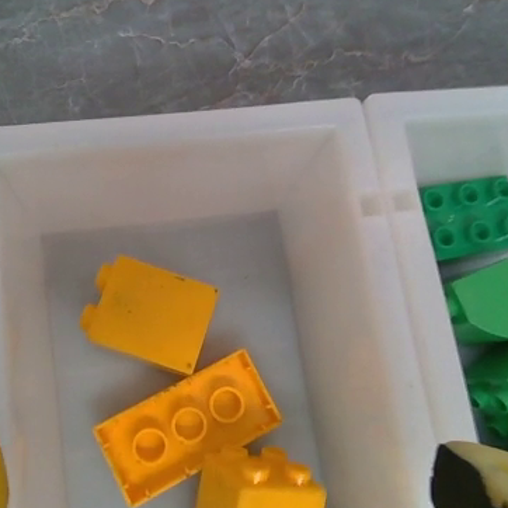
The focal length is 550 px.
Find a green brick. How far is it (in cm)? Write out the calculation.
Pixel: (472, 215)
Endpoints: (468, 179), (480, 253)
Size in pixels = sqrt((480 - 468)^2 + (253 - 179)^2) = 75 px
Actual size: about 3.0 cm
Distance from the camera = focal length * actual size / size in pixels = 550 * 3.0 / 75 = 22.0 cm
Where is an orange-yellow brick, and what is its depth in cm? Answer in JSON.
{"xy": [260, 505], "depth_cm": 16.6}
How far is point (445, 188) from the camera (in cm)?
22.4
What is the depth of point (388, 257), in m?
0.16
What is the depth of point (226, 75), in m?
0.25
